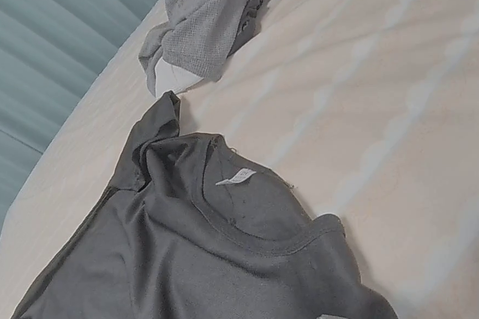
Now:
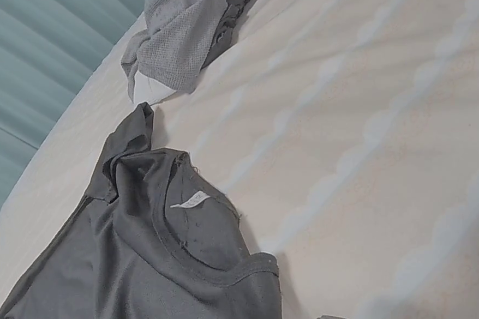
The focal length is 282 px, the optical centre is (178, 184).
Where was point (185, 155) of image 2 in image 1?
[220, 138]
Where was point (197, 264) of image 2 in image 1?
[251, 238]
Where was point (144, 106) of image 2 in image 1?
[170, 94]
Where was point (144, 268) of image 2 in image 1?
[187, 250]
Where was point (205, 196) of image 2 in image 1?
[251, 172]
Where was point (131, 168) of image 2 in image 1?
[162, 154]
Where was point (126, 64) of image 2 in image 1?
[144, 57]
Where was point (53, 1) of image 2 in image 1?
[57, 4]
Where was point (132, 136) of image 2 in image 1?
[163, 122]
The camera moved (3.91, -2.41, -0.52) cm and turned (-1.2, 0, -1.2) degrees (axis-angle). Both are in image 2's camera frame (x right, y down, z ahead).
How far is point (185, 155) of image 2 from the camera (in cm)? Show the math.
In image 1: (220, 138)
Lens distortion: small
Corrected for the turn = (220, 138) rotated by (1.2, 0, 1.2) degrees = (221, 133)
Shift in x = 221 − 185 = 36 px
Pixels from centre = 221 − 178 = 43 px
Depth = (focal length × move right − pixels from centre × move ahead) ÷ shift = (282 × 3.91 − 43 × (-0.52)) ÷ 36 = (1102.62 − (-22.36)) ÷ 36 = 1124.98 ÷ 36 = 31.2 cm
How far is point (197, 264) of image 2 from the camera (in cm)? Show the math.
In image 1: (251, 238)
Lens distortion: small
Corrected for the turn = (251, 238) rotated by (1.2, 0, 1.2) degrees = (250, 233)
Shift in x = 250 − 197 = 53 px
Pixels from centre = 250 − 178 = 72 px
Depth = (focal length × move right − pixels from centre × move ahead) ÷ shift = (282 × 3.91 − 72 × (-0.52)) ÷ 53 = (1102.62 − (-37.44)) ÷ 53 = 1140.06 ÷ 53 = 21.5 cm
